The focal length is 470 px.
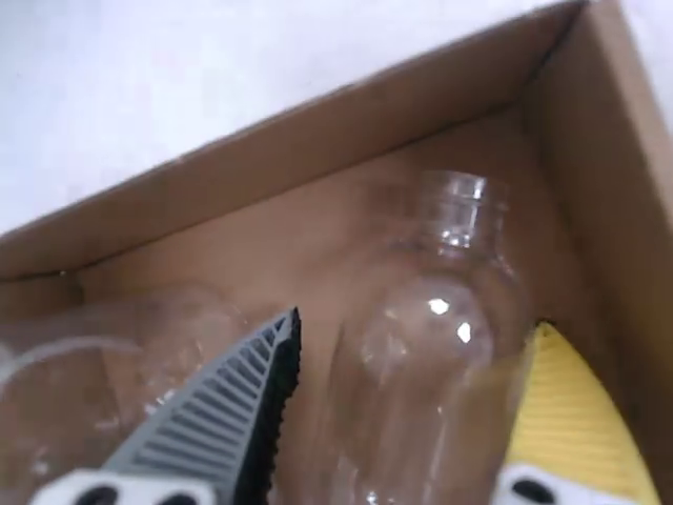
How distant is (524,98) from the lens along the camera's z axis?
0.137m

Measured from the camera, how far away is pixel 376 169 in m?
0.154

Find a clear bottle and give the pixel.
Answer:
(447, 254)

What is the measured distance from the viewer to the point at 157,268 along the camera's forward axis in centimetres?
17.5

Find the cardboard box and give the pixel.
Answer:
(314, 127)

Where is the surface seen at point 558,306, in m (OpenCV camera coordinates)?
(0.065, 0.015, 0.140)

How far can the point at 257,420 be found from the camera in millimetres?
95

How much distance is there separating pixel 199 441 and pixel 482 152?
0.366 ft

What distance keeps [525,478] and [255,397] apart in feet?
0.173

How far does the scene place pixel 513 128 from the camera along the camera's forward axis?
0.469 ft

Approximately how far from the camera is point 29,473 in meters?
0.150

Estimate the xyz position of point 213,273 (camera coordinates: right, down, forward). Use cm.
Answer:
(-4.4, 0.7, 16.9)

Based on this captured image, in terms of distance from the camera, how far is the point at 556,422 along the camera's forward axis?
88mm

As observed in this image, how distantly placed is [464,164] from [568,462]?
0.296 ft

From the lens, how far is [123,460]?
8.0 cm

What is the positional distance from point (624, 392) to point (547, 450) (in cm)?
7.0
